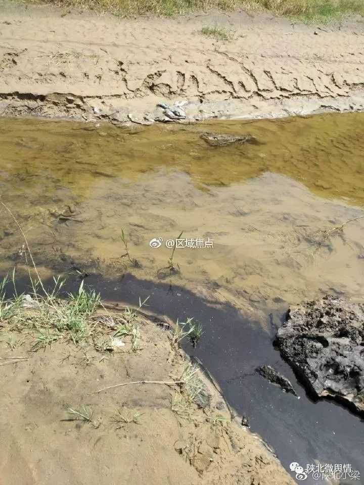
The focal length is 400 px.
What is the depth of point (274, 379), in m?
2.777
